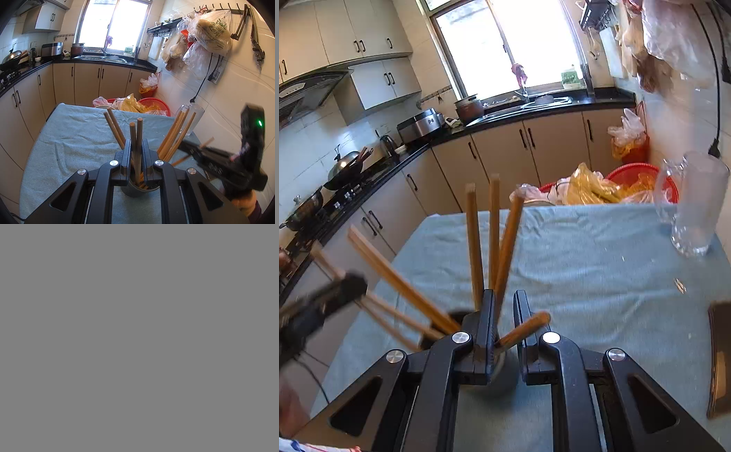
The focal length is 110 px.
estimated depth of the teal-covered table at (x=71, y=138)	30.0 cm
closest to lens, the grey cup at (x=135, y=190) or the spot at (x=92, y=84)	The grey cup at (x=135, y=190)
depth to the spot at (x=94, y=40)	139.8 cm
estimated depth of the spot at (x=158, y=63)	125.8 cm
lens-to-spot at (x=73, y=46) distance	114.4 cm
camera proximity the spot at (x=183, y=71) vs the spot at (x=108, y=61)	The spot at (x=183, y=71)
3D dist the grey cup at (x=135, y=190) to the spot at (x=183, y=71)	89.5 cm
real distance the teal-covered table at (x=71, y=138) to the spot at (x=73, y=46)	157.5 cm
